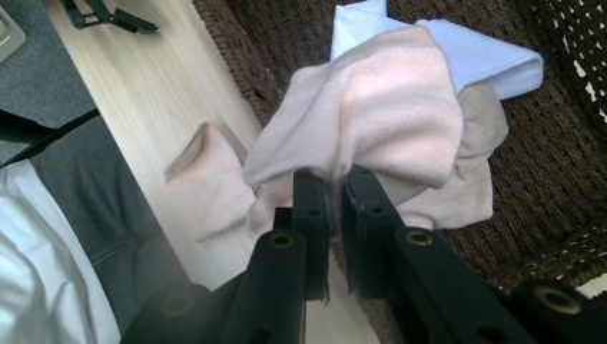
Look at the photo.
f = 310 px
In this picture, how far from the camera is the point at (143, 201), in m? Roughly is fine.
0.46
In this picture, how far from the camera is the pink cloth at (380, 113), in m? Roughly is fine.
0.11
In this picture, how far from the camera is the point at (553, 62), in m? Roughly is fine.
0.28
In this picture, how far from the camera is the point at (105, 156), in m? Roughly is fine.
0.43
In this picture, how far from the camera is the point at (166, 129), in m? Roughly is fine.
0.34
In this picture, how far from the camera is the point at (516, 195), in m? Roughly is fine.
0.29
